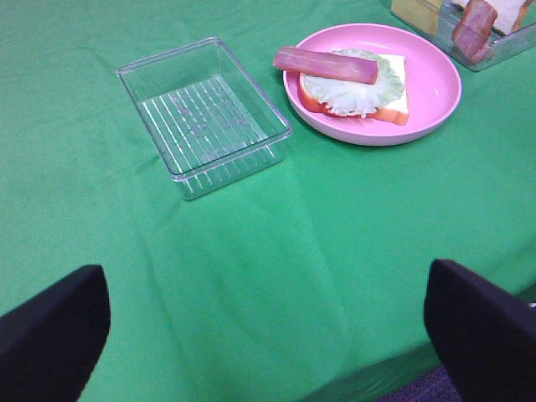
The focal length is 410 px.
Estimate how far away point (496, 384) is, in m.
0.090
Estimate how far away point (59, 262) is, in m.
0.390
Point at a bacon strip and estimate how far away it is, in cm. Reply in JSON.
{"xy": [291, 59], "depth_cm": 51.4}
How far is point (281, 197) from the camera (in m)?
0.431
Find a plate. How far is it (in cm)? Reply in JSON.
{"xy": [432, 79], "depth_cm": 52.4}
